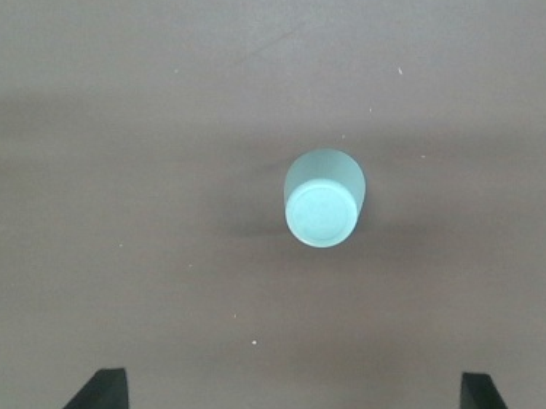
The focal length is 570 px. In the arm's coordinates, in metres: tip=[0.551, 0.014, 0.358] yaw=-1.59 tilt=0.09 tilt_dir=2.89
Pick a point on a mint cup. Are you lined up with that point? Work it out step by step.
Mint cup: pixel (326, 198)
Where the gripper would land: (326, 186)
Offset right in the image ≈ 0.000 m
Offset up in the image ≈ -0.010 m
Image right, in the arm's axes = (cos(yaw), sin(yaw)) = (cos(-1.59), sin(-1.59)) = (-0.019, -1.000)
Image up, in the arm's axes = (-sin(yaw), cos(yaw)) = (1.000, -0.019)
Move = offset right * image right + offset up * image up = 0.000 * (-0.019, -1.000) + (-0.010) * (1.000, -0.019) = (-0.010, 0.000) m
Target = tip + move = (0.551, 0.014) + (-0.010, 0.000) = (0.541, 0.014) m
Distance to move = sqrt((-0.010)^2 + 0.000^2) = 0.010 m
Lined up (within 0.02 m)? 0.010 < 0.02, so yes
